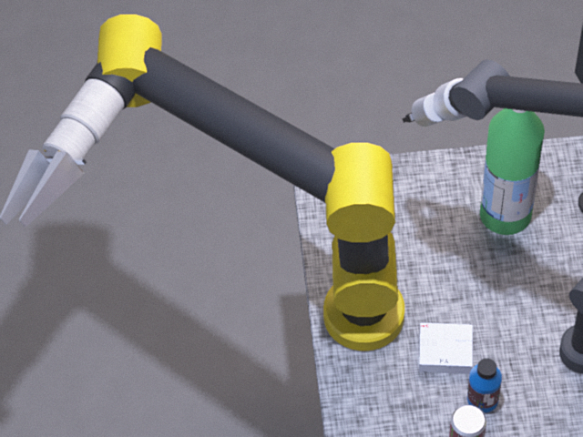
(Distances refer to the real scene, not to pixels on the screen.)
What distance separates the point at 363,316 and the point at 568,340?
33.0 cm

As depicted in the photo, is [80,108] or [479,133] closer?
[80,108]

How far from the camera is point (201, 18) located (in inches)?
163.49

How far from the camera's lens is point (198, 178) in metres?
3.888

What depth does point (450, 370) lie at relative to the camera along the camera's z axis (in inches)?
109.81

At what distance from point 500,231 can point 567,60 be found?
47.68 inches

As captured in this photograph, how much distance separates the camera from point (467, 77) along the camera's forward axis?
2412mm

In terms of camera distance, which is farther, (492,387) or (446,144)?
(446,144)

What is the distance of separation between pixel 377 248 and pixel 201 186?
1.286m

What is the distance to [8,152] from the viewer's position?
3.943 m

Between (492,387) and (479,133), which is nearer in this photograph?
(492,387)

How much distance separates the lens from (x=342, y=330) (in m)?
2.808

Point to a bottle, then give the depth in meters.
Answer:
[485, 385], 2.695 meters

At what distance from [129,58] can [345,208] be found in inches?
17.62

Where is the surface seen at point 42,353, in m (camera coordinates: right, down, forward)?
(-0.516, 0.280, 3.645)

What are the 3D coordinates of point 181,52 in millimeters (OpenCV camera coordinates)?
(-255, -387, 4095)

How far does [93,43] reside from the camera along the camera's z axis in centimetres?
411.8

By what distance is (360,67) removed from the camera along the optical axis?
405.5 centimetres
